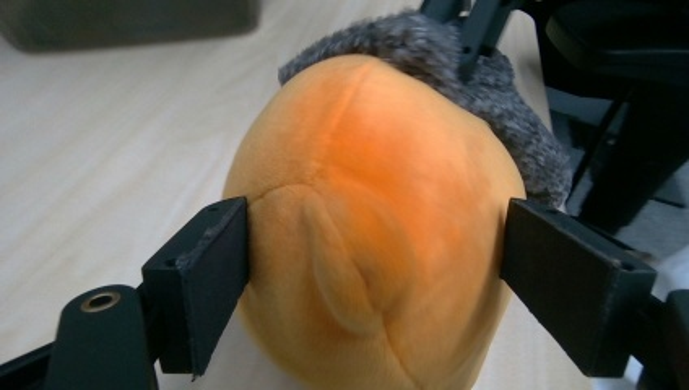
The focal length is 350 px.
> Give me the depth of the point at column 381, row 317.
It's about 3.1 in away.
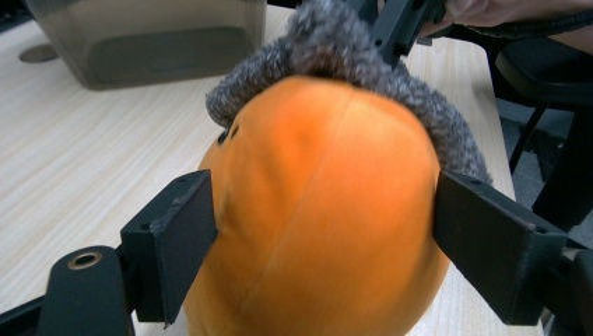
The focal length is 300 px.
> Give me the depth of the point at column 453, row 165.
It's about 5.2 in away.
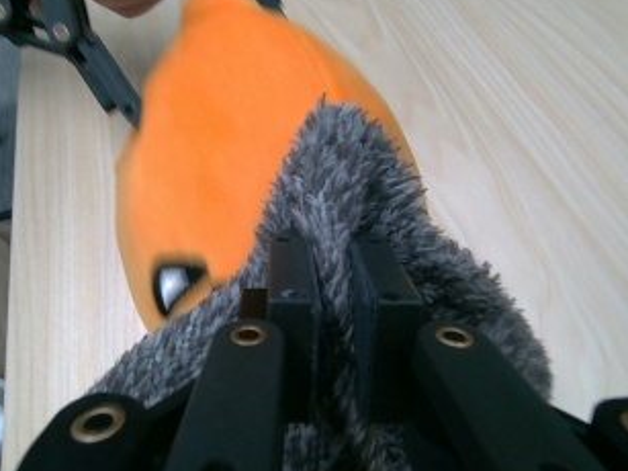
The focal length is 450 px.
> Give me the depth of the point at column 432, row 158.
It's about 10.1 in away.
